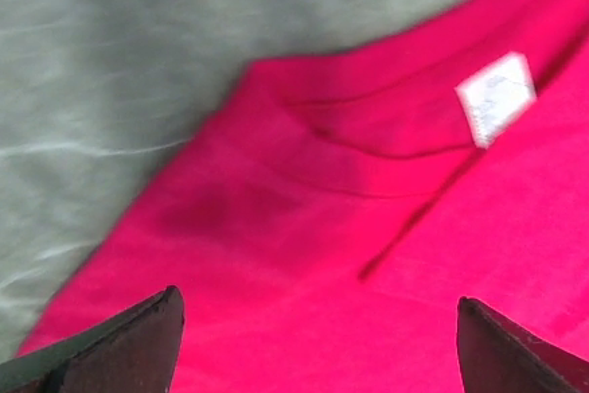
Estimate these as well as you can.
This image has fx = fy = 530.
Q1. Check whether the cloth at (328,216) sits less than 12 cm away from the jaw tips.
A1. Yes

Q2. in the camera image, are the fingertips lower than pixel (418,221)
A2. Yes

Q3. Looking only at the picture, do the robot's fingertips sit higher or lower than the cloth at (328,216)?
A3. Lower

